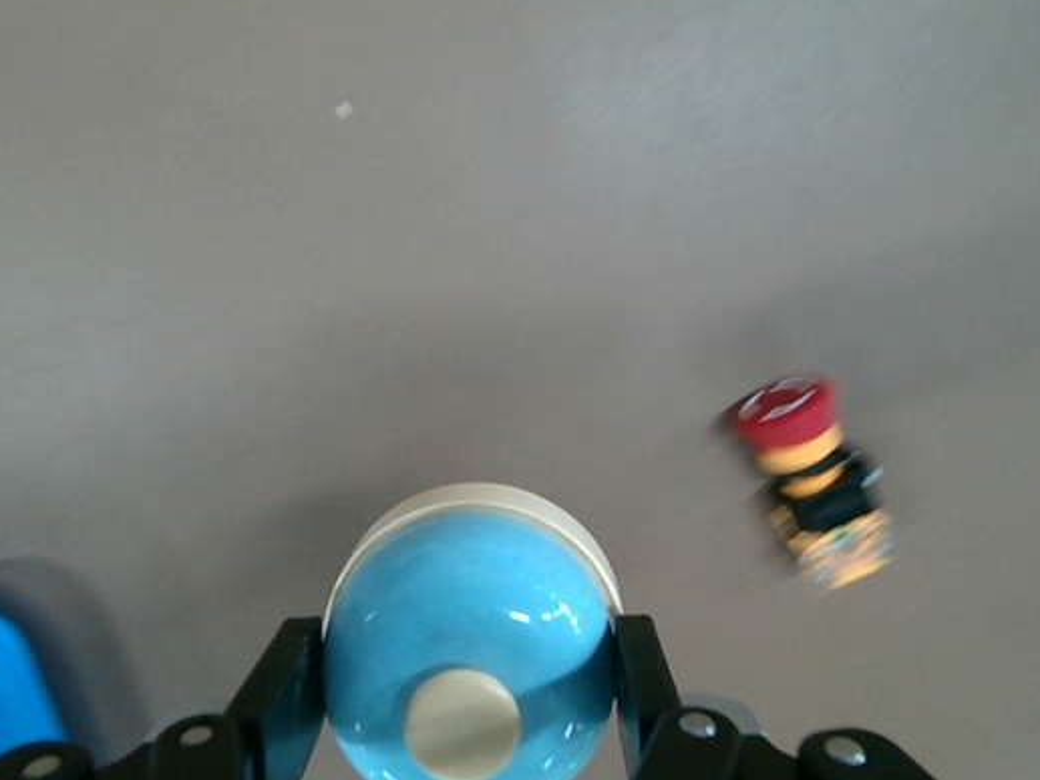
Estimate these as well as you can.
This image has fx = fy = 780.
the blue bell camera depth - 131 mm
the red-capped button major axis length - 84 mm
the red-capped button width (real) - 42 mm
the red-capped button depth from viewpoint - 295 mm
